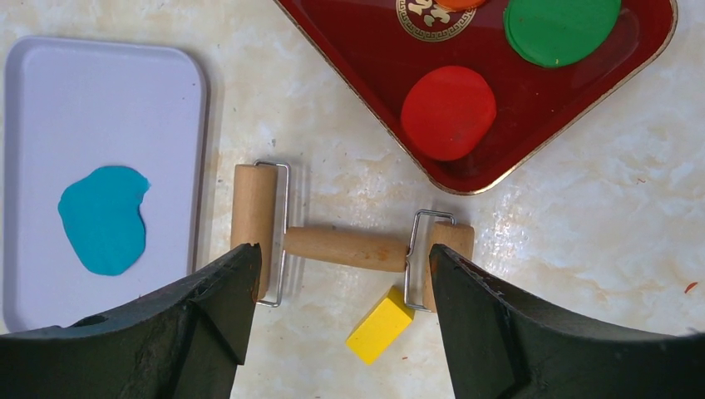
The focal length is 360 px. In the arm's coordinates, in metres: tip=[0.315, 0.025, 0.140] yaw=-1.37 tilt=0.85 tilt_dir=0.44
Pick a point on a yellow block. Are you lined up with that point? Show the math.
Yellow block: pixel (387, 319)
Spot straight below the gripper: (389, 220)
Gap right in the picture ≈ 0.003 m
Gap up in the picture ≈ -0.068 m
Picture right, in the arm's axes = (cos(yaw), sin(yaw)) = (cos(-1.37), sin(-1.37)) = (0.199, -0.980)
Picture up, in the arm's axes = (-sin(yaw), cos(yaw)) = (0.980, 0.199)
Move = gap right × picture right + gap up × picture up = 0.003 × (0.199, -0.980) + (-0.068) × (0.980, 0.199) = (-0.066, -0.016) m
New position = tip + move = (0.315, 0.025) + (-0.066, -0.016) = (0.249, 0.009) m
Length of the move = √((-0.066)² + (-0.016)²) = 0.068 m
Lined up (within 0.02 m)? 0.068 ≥ 0.02, so no
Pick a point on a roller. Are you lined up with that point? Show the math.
Roller: pixel (451, 234)
Spot straight below the gripper: (389, 220)
Gap right in the picture ≈ 0.045 m
Gap up in the picture ≈ -0.006 m
Picture right, in the arm's axes = (cos(yaw), sin(yaw)) = (cos(-1.37), sin(-1.37)) = (0.199, -0.980)
Picture up, in the arm's axes = (-sin(yaw), cos(yaw)) = (0.980, 0.199)
Move = gap right × picture right + gap up × picture up = 0.045 × (0.199, -0.980) + (-0.006) × (0.980, 0.199) = (0.003, -0.045) m
New position = tip + move = (0.315, 0.025) + (0.003, -0.045) = (0.318, -0.020) m
Length of the move = √(0.003² + (-0.045)²) = 0.045 m
Lined up (within 0.02 m)? 0.045 ≥ 0.02, so no
